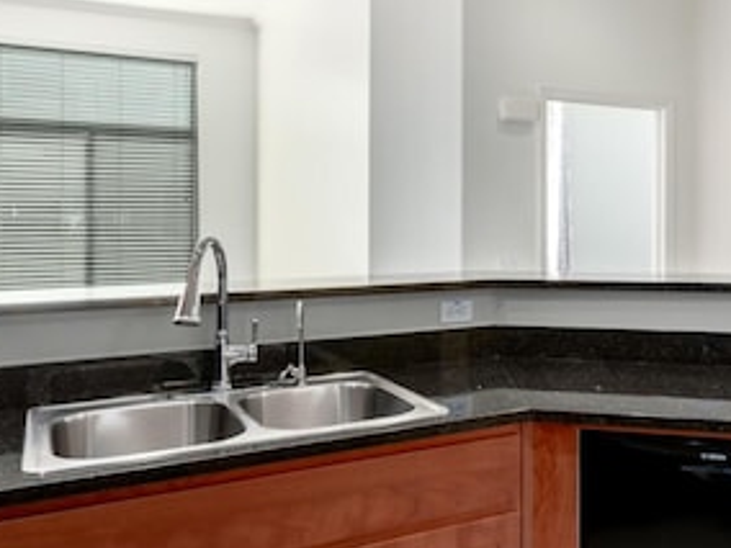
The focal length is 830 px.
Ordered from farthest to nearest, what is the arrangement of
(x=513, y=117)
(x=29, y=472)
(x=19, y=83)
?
(x=19, y=83) → (x=513, y=117) → (x=29, y=472)

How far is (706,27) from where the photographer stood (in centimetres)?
463

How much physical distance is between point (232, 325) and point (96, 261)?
4.77 m

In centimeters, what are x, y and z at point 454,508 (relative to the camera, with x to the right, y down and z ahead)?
(19, 47, 173)

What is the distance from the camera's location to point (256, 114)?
6.82 m

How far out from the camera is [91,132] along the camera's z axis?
6.55m

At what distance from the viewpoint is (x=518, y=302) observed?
2.41 meters

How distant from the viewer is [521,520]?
178 cm

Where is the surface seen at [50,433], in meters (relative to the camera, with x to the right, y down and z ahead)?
(-0.61, 0.31, 1.84)

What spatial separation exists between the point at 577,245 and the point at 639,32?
5.07 ft

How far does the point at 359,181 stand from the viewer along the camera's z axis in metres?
4.65

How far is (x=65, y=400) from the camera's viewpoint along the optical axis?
6.73 feet

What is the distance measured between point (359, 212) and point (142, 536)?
3244 millimetres

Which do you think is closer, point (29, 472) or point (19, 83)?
point (29, 472)

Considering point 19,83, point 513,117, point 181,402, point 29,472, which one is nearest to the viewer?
point 29,472

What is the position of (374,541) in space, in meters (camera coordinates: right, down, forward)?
(0.03, 0.51, 1.68)

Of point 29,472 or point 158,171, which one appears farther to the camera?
point 158,171

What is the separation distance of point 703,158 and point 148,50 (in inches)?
167

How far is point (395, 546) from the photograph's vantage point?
5.54 feet

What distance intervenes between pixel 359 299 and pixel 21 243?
4.79m

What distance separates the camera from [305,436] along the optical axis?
5.35 ft

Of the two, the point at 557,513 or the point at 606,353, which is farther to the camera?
the point at 606,353

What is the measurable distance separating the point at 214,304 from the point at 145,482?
27.4 inches
